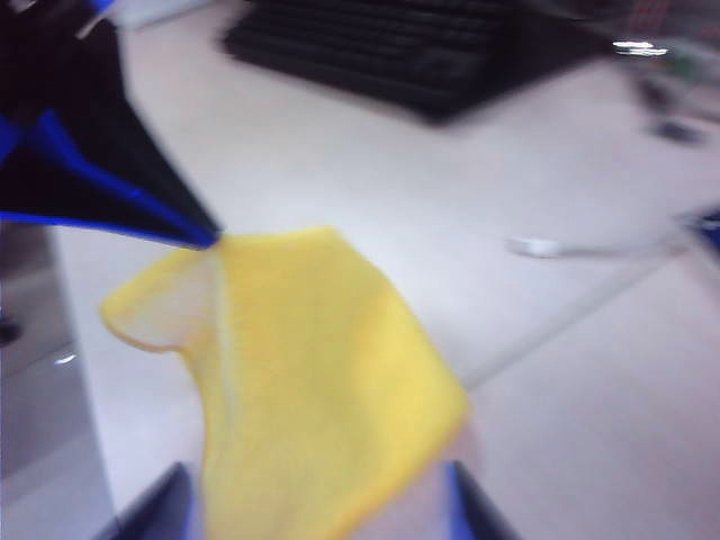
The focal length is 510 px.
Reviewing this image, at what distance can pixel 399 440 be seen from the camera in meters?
0.28

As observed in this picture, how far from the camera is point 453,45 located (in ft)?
1.66

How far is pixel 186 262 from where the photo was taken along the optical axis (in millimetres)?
219

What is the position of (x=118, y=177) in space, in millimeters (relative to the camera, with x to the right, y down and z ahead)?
(-82, -30, 171)

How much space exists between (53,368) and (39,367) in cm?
5.0

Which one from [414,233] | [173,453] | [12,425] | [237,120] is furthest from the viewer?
[12,425]

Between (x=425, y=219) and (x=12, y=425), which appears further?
(x=12, y=425)

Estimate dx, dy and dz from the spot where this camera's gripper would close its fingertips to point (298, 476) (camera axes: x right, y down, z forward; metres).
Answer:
(-0.026, 0.070, 0.168)

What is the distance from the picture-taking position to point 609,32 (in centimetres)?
53.1

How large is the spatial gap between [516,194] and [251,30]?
0.41 m

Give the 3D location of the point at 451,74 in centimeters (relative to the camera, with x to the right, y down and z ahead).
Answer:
(8.0, -18.2, 48.3)

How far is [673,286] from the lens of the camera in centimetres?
34.4

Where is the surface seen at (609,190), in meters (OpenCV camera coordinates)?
(0.193, -0.062, 0.409)

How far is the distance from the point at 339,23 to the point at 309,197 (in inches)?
9.64

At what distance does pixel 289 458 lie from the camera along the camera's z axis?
0.27m

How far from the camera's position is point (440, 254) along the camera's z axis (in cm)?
39.8

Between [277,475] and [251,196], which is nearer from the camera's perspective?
[277,475]

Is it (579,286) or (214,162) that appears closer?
(579,286)

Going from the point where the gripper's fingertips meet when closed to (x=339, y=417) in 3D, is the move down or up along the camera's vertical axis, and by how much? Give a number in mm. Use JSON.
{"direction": "down", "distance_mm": 44}

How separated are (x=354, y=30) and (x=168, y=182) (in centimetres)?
45.1

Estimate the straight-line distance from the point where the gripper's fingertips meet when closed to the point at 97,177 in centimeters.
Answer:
12.7

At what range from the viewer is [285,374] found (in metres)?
0.26

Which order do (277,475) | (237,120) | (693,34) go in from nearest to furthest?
(277,475)
(693,34)
(237,120)

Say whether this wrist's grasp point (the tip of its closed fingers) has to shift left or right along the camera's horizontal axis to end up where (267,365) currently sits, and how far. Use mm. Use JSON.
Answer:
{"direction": "left", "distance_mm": 41}

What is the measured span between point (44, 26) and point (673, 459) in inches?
13.39

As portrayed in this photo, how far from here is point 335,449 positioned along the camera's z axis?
27.2 centimetres

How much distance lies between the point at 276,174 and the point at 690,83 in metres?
0.39
